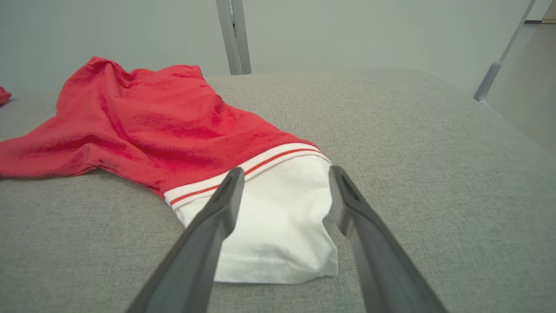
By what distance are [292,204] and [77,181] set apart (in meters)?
0.22

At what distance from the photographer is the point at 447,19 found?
25.51 inches

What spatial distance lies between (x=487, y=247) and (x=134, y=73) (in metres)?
0.50

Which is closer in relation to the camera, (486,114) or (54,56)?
(486,114)

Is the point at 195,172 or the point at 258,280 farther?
the point at 195,172

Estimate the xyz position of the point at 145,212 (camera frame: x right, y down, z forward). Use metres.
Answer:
(-0.115, 0.049, 0.183)

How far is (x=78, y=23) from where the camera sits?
22.20 inches

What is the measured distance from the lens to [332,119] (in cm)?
27.3

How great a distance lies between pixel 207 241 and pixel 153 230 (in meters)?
0.13

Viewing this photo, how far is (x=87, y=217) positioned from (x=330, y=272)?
0.680 feet

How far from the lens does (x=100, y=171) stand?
22.0 cm

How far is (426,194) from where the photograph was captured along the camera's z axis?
0.626ft

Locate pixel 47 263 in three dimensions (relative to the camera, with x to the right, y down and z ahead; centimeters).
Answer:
(-17.8, 8.2, 15.4)

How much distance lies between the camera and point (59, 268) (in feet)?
0.50

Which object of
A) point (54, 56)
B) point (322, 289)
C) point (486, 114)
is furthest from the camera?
point (54, 56)

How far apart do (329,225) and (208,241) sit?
12.3cm

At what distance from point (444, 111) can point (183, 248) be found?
35.7cm

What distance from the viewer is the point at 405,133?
253mm

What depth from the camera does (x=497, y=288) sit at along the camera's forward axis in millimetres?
138

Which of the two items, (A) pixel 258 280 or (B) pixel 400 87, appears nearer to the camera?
(A) pixel 258 280

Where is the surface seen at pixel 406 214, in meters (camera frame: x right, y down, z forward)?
(0.109, 0.049, 0.178)

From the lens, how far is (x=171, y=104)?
273 millimetres

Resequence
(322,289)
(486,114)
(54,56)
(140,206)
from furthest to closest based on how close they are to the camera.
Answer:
(54,56) → (486,114) → (140,206) → (322,289)
